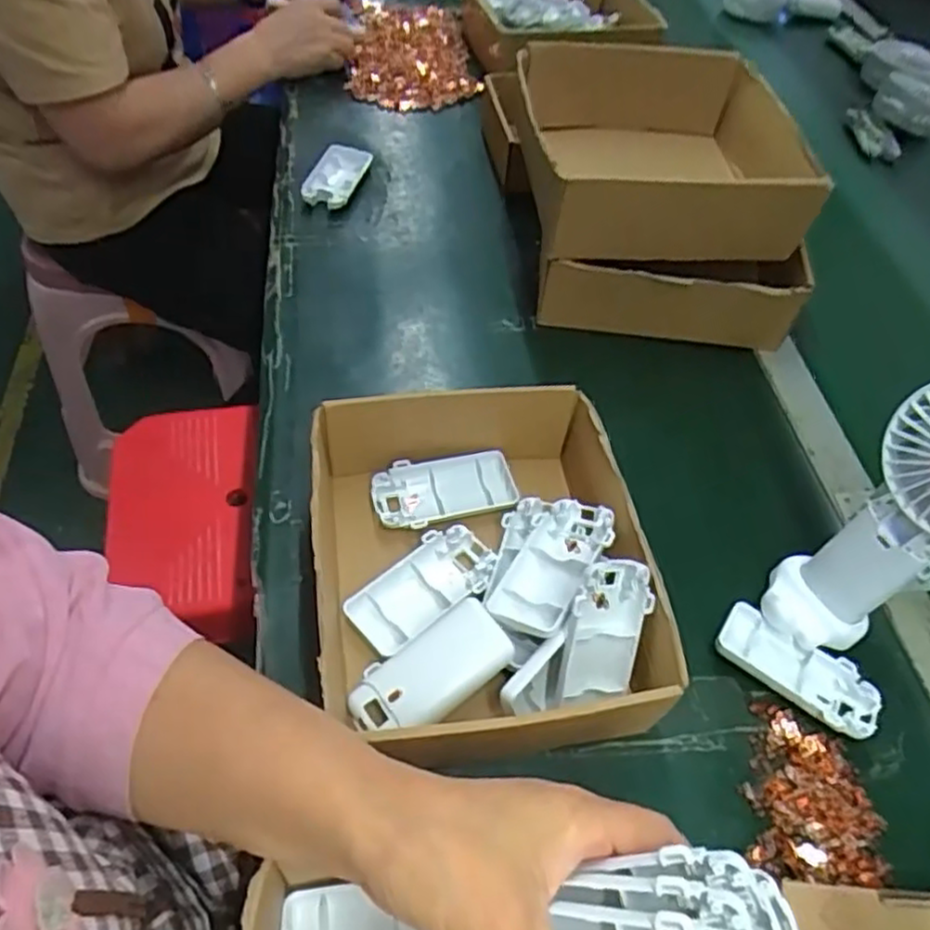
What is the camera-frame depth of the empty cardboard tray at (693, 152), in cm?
59.9
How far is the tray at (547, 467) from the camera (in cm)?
42.6
